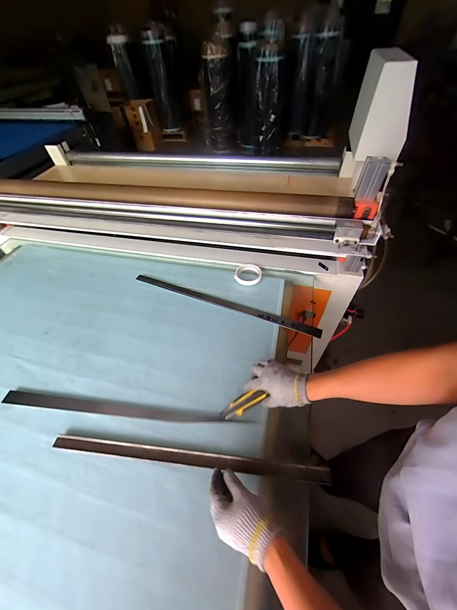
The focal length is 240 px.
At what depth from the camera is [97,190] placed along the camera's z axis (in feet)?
3.08

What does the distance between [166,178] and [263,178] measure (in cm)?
57.5

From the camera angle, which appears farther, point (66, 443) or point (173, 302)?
point (173, 302)

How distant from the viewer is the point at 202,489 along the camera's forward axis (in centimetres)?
47.3

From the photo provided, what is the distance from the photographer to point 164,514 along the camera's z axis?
17.60 inches

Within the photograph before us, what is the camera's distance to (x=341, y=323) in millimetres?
1035

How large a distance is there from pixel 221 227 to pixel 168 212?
0.19 meters

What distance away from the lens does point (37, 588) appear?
1.287 feet

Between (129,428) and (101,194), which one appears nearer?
(129,428)

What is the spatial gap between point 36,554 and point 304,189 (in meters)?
1.44

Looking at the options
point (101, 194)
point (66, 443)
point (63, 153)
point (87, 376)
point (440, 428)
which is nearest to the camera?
point (440, 428)

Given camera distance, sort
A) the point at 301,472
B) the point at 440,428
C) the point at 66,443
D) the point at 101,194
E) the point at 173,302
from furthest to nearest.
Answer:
the point at 101,194 > the point at 173,302 > the point at 66,443 > the point at 301,472 > the point at 440,428

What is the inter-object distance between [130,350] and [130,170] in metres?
1.18

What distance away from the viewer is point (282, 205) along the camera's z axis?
77.0 centimetres

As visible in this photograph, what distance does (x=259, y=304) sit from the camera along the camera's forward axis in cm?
85.6

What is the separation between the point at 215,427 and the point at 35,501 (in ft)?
1.23

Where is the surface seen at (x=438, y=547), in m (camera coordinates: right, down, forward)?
(0.227, 0.262, 0.253)

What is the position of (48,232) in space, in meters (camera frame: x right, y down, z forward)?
(-0.837, -0.338, 1.101)

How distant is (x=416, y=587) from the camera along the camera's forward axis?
29.9 centimetres

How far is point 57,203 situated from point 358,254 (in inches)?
43.57

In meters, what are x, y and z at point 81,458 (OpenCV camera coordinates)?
(-0.318, 0.331, 0.511)

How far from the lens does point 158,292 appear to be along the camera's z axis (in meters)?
0.82
